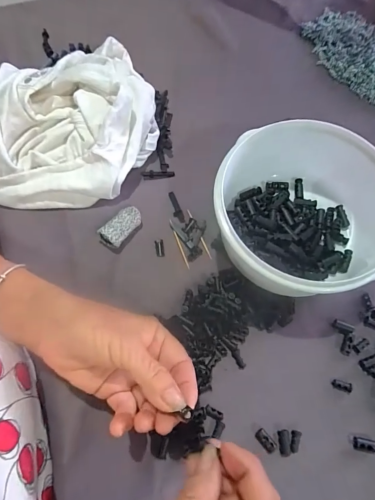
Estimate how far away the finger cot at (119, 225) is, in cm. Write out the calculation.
Edges: (102, 243), (139, 211)
Actual span ≈ 5.0 cm
Apparent span = √((139 − 102)² + (243 − 211)²) = 49 px
Focal length ≈ 320 px
Depth = focal length × actual span / apparent span = 320 × 5.0 / 49 = 32.7 cm
